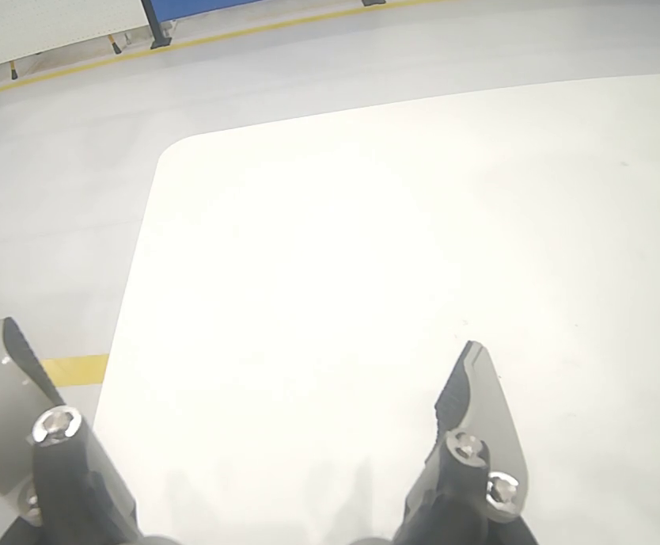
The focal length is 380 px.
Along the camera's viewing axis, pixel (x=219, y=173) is 475 mm out.
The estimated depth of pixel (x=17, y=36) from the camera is 2712 mm.
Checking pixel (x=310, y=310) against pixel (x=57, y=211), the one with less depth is pixel (x=310, y=310).
